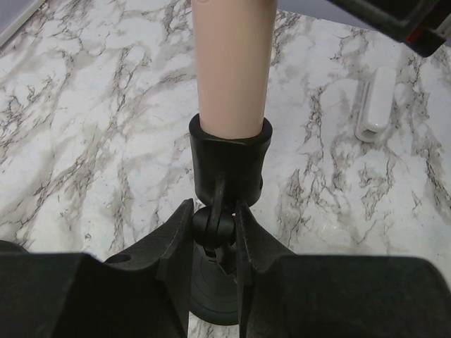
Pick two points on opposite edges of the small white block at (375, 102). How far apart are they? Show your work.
Real size: about 10.7 cm
Opposite edges: (368, 142), (383, 67)
Size in pixels = sqrt((383 - 368)^2 + (142 - 67)^2) = 76 px
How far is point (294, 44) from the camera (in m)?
0.45
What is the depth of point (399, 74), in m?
0.42
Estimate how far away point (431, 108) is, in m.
0.39
